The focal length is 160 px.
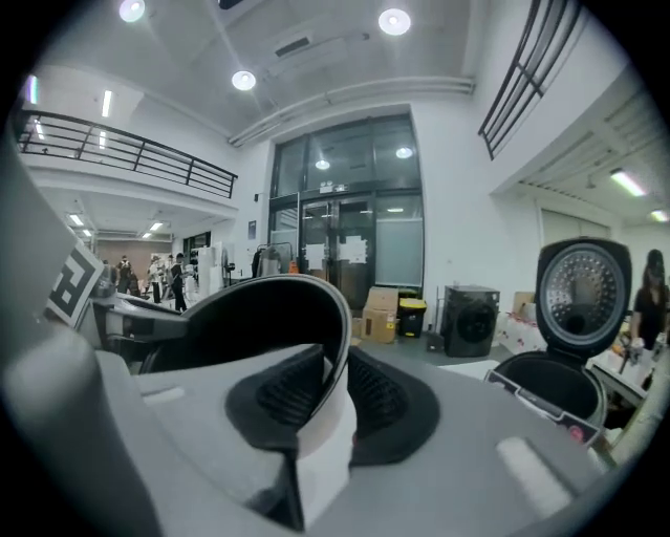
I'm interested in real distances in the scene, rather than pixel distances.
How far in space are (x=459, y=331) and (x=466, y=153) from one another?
2928 mm

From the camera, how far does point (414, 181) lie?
2526 mm

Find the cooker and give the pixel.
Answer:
(556, 388)

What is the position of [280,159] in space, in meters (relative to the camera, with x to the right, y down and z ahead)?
(-1.486, -2.951, 3.665)

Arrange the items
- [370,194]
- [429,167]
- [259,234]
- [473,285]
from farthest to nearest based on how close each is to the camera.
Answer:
[259,234], [370,194], [429,167], [473,285]

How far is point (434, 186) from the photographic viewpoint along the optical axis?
7.252ft

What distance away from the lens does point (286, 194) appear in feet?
11.599

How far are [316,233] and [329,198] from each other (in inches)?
31.21

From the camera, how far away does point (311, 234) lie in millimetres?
3355

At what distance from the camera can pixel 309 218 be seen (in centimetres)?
335.4

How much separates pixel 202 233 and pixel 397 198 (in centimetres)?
646.4

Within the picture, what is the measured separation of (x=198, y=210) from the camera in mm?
2809

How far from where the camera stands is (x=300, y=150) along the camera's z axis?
3.435 meters

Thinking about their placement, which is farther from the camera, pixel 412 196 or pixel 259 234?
pixel 259 234

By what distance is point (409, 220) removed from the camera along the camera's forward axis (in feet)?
8.804

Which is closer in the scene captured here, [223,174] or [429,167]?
[429,167]

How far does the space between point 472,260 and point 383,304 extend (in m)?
1.638

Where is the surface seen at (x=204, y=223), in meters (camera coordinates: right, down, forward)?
(-4.293, -1.475, 4.243)
